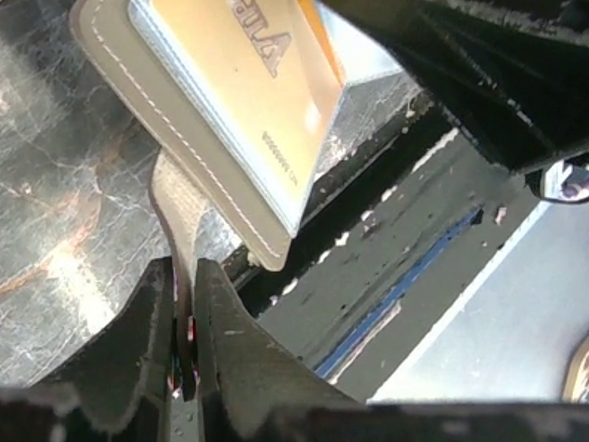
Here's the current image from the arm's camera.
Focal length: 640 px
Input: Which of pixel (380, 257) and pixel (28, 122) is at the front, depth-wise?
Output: pixel (28, 122)
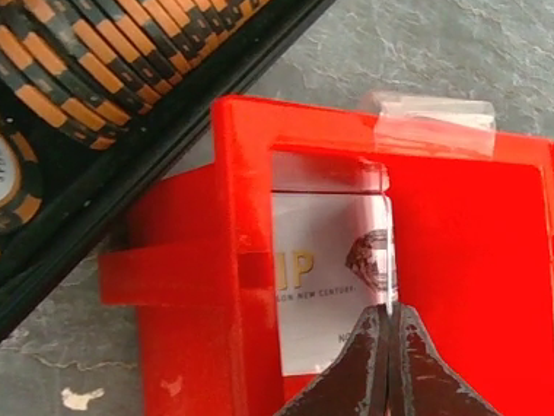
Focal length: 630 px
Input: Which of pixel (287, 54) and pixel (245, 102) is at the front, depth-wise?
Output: pixel (245, 102)
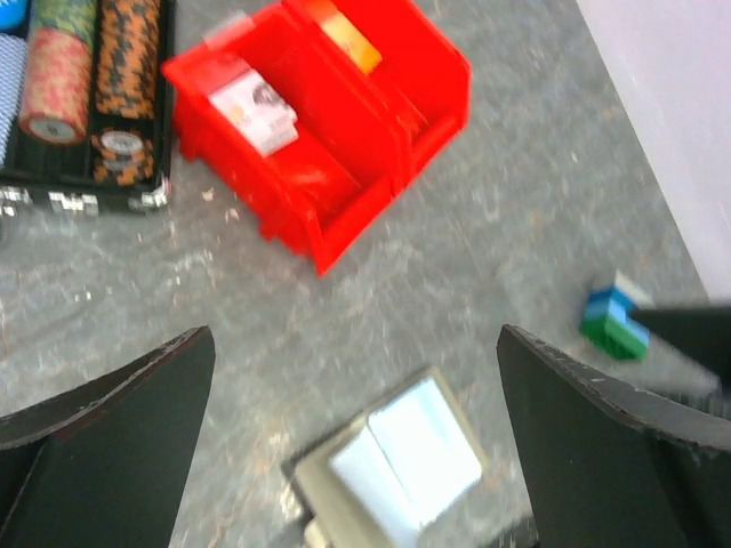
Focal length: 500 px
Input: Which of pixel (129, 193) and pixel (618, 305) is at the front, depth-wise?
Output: pixel (129, 193)
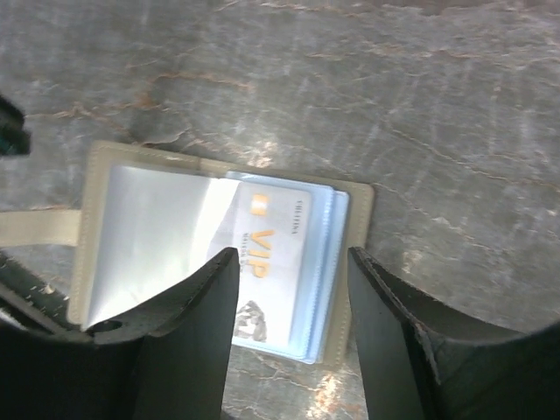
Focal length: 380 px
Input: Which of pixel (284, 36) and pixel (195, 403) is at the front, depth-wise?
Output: pixel (195, 403)
